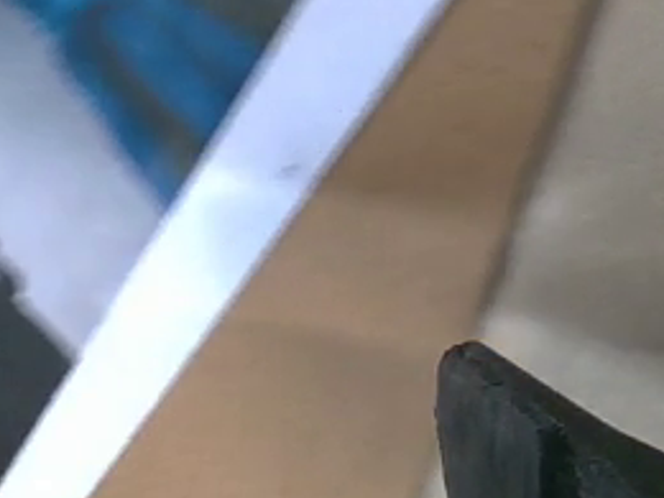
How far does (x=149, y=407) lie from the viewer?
0.639ft

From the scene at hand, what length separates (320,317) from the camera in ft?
0.57

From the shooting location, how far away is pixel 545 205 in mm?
152

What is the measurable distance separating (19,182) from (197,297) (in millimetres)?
37

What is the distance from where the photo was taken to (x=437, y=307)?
16.4cm

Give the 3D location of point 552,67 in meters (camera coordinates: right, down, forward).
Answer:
(0.027, -0.023, 0.144)

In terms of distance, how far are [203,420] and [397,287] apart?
1.87 inches

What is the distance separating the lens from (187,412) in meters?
0.19

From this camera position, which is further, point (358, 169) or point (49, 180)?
point (49, 180)

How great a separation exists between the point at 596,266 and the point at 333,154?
3.9cm

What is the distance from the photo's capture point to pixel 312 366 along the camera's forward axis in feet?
0.58

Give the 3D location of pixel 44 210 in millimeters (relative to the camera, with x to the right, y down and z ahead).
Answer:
(-49, -7, 185)

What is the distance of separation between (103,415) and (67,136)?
5.4 centimetres

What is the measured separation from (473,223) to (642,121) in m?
0.03

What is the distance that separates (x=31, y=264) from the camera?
7.53 inches

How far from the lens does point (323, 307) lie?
172 millimetres

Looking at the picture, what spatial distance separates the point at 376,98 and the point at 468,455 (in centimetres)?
5.0

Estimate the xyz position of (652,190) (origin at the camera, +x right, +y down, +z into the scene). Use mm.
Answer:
(40, -7, 147)

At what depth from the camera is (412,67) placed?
0.15 meters
